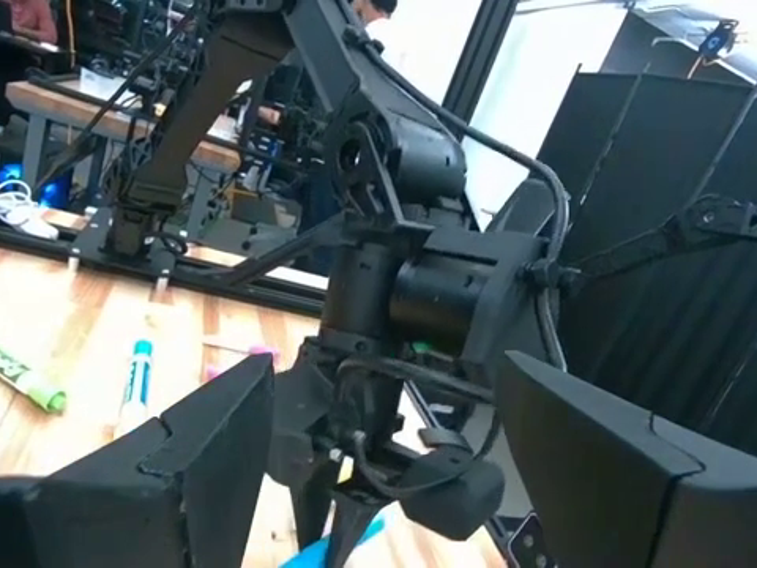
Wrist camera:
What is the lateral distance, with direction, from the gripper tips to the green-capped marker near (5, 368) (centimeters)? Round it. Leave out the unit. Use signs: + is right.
-28
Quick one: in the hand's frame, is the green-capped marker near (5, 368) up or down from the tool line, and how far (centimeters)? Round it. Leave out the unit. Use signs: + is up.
-14
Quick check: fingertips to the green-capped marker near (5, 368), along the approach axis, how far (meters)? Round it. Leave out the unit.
0.26
